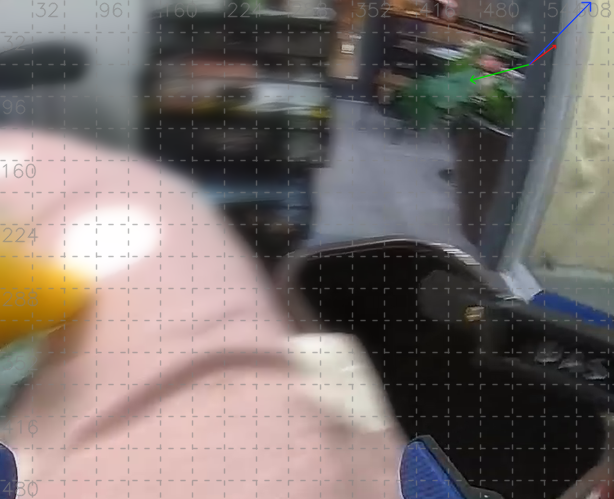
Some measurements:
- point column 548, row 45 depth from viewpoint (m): 1.37
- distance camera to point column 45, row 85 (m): 1.16
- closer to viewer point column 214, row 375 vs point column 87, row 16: point column 214, row 375
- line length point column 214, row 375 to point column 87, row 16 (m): 1.34
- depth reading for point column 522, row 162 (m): 1.59
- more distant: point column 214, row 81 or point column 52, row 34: point column 52, row 34
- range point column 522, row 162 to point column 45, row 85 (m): 1.56
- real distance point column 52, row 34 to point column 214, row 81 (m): 0.79
